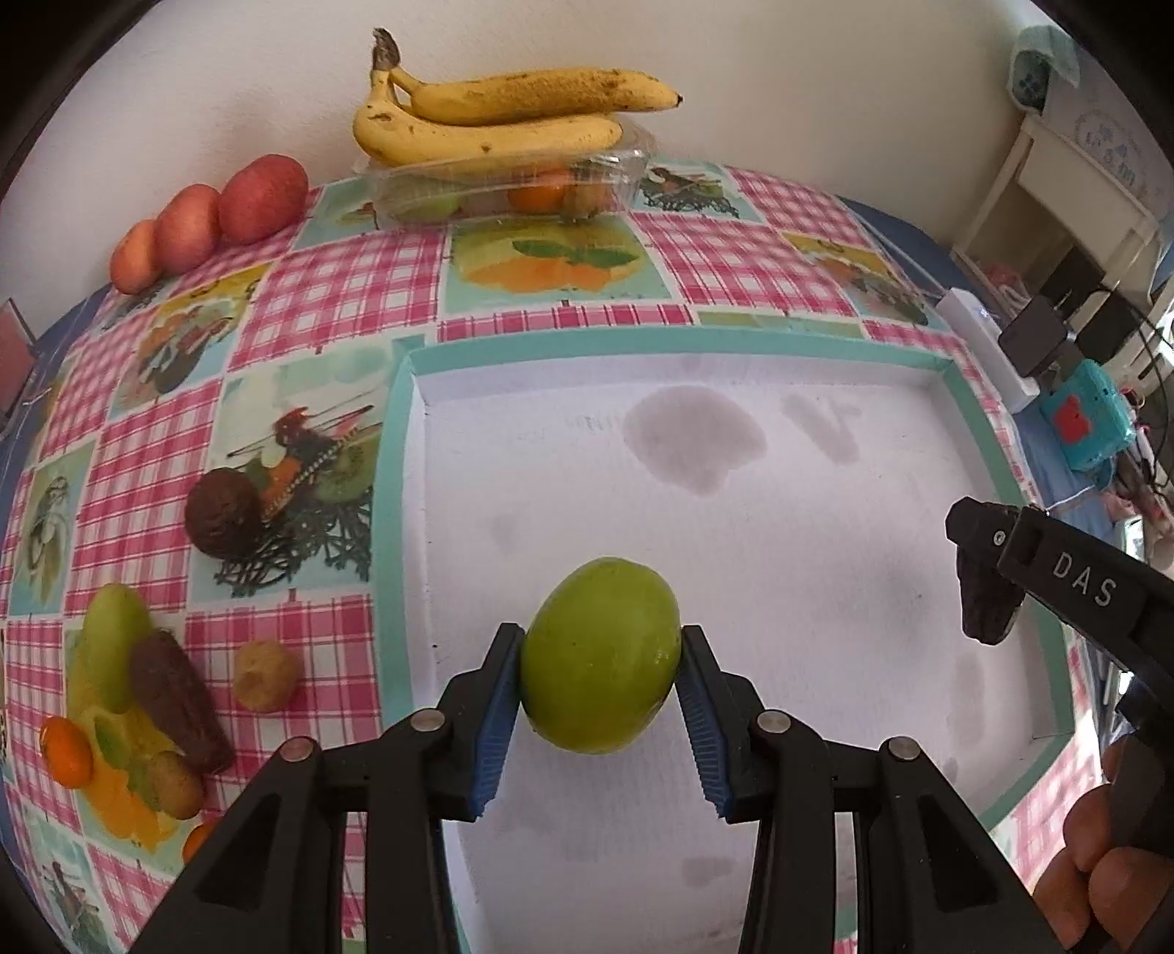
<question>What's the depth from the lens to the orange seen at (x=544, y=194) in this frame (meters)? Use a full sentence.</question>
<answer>Measured from the camera, the orange seen at (x=544, y=194) is 0.224 meters away.</answer>
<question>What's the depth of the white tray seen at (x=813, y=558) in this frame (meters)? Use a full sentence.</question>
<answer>Measured from the camera, the white tray seen at (x=813, y=558) is 0.159 meters away.</answer>
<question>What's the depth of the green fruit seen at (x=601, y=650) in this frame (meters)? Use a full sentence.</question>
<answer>Measured from the camera, the green fruit seen at (x=601, y=650) is 0.094 meters away.</answer>
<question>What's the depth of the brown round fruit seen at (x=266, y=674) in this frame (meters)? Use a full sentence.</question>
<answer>Measured from the camera, the brown round fruit seen at (x=266, y=674) is 0.106 meters away.</answer>
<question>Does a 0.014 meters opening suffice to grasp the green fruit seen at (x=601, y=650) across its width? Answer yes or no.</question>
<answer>No.</answer>
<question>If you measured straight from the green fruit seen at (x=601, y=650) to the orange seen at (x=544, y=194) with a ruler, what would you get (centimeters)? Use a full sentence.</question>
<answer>The vector from the green fruit seen at (x=601, y=650) to the orange seen at (x=544, y=194) has a length of 26.3 centimeters.</answer>
